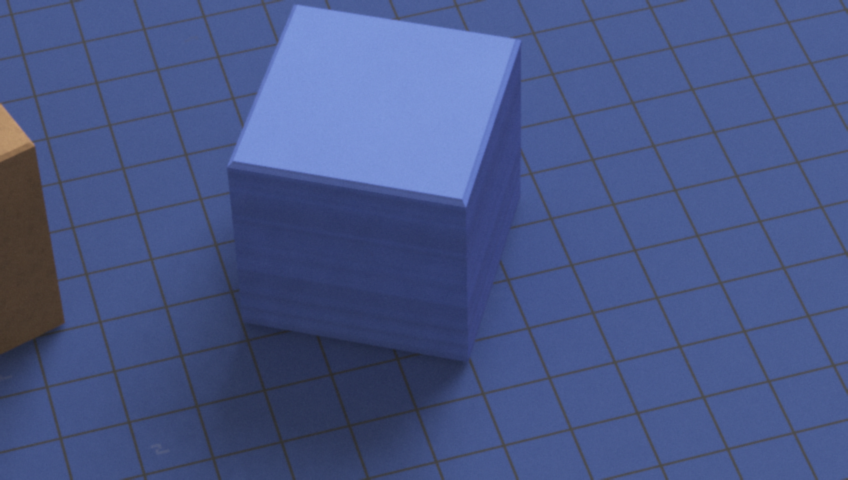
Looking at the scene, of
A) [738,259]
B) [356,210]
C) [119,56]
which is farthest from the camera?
[119,56]

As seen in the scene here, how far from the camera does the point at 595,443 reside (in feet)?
1.950

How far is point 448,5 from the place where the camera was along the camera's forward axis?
685mm

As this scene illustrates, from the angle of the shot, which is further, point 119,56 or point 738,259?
point 119,56

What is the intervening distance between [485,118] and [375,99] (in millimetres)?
23

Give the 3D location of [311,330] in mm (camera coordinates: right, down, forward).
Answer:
(-24, 19, 614)

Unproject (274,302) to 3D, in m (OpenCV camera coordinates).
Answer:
(-0.031, 0.013, 0.610)

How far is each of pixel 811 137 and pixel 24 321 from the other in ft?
0.590

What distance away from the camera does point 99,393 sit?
60.6 cm

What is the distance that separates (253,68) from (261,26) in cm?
1.4

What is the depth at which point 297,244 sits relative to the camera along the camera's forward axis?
23.41 inches

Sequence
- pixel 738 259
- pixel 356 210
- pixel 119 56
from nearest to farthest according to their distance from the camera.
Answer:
pixel 356 210 < pixel 738 259 < pixel 119 56

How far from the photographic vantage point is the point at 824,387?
0.603 metres

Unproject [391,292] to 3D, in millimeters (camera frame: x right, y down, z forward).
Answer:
(-7, 11, 598)

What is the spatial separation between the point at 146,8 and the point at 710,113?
13.5cm

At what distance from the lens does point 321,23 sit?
23.99 inches

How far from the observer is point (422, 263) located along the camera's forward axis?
589mm

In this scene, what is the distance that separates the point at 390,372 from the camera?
608mm

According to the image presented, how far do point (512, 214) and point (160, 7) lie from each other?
0.109 meters

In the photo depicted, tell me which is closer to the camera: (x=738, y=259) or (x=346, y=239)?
(x=346, y=239)

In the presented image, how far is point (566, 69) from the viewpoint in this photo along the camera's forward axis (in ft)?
2.195

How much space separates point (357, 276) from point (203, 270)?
0.153 ft

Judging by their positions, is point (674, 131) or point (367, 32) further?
point (674, 131)
